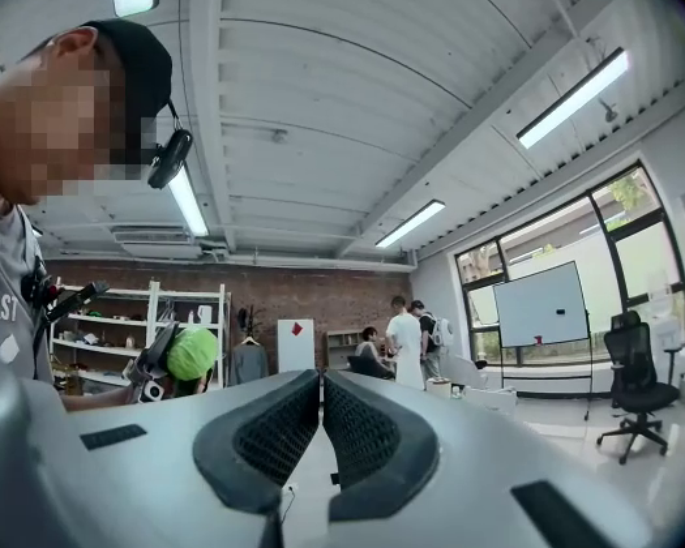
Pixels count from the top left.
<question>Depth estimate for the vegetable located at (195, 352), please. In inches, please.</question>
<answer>It's roughly 9.2 in from the lens.</answer>
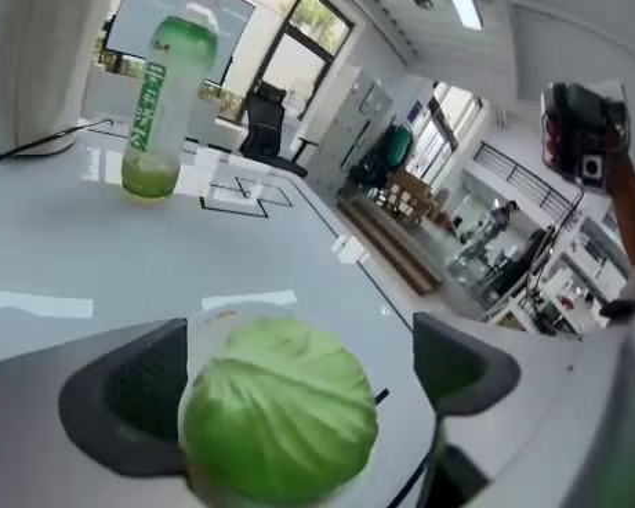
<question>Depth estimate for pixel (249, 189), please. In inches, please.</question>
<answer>It's roughly 12.5 in from the lens.</answer>
